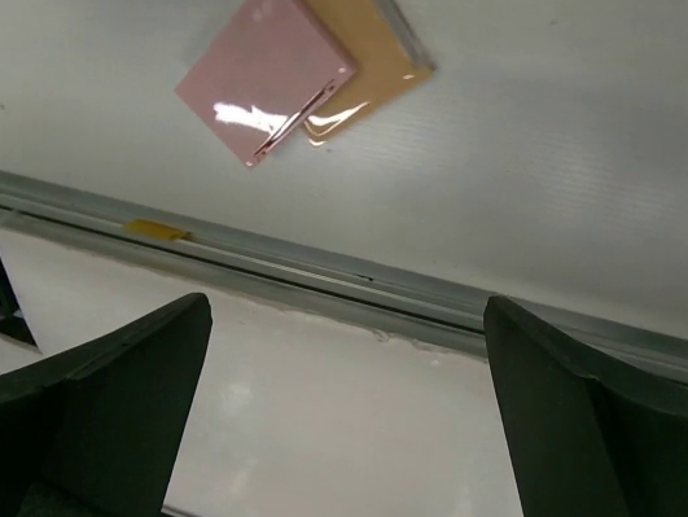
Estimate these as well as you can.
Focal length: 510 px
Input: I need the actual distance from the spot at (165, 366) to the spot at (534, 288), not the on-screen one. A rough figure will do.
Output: Approximately 8 inches
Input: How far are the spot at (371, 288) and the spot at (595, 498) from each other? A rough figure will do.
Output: Approximately 9 inches
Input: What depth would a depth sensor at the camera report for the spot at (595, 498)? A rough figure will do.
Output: Approximately 3 inches
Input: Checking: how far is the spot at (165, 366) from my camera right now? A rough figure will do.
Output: Approximately 5 inches
